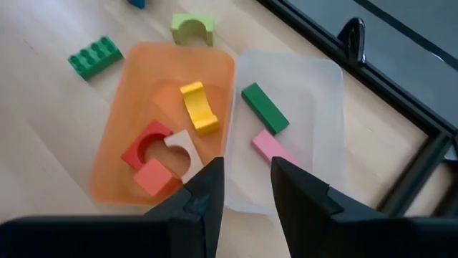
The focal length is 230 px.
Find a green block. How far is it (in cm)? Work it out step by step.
Location: (262, 107)
Edge pixels: (247, 87), (282, 130)
Span in pixels = √((282 − 247)² + (130 − 87)²) = 55 px
Real span ≈ 7.6 cm
Distance = focal length × real span ÷ span in pixels = 230 × 7.6 ÷ 55 = 31.8 cm
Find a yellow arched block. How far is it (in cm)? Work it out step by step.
Location: (204, 119)
Edge pixels: (189, 84), (210, 132)
Span in pixels = √((210 − 189)² + (132 − 84)²) = 52 px
Real span ≈ 6.8 cm
Distance = focal length × real span ÷ span in pixels = 230 × 6.8 ÷ 52 = 30.1 cm
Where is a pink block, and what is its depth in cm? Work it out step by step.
Location: (266, 145)
Edge pixels: (266, 161), (281, 146)
Span in pixels = √((281 − 266)² + (161 − 146)²) = 21 px
Real span ≈ 2.8 cm
Distance = focal length × real span ÷ span in pixels = 230 × 2.8 ÷ 21 = 30.7 cm
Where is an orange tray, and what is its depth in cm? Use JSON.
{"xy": [164, 67], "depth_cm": 31.9}
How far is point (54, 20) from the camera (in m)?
0.367
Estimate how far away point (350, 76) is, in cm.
35.7
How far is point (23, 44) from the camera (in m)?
0.351
